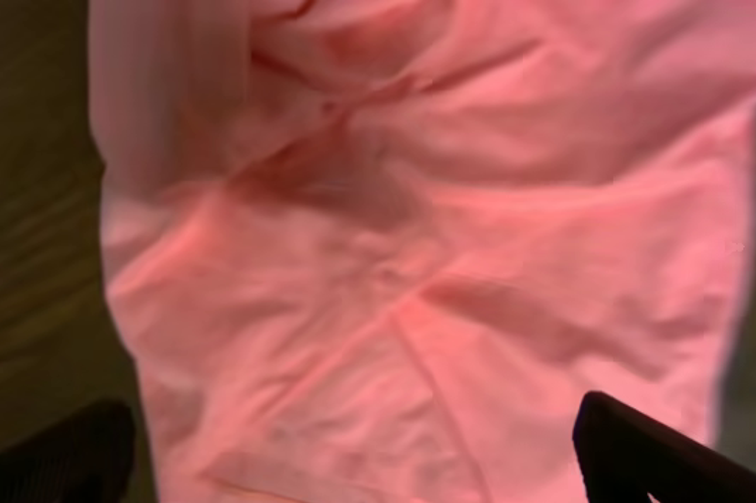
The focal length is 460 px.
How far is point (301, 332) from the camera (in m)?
0.24
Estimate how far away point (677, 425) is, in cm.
23.6
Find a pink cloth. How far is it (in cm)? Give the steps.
Pixel: (431, 184)
Endpoints: (103, 254), (752, 254)
Size in the image = 752 - 103 = 649 px
Real size ≈ 33.6 cm
Depth = focal length × real size / size in the image = 460 × 33.6 / 649 = 23.8 cm
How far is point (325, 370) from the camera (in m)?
0.24
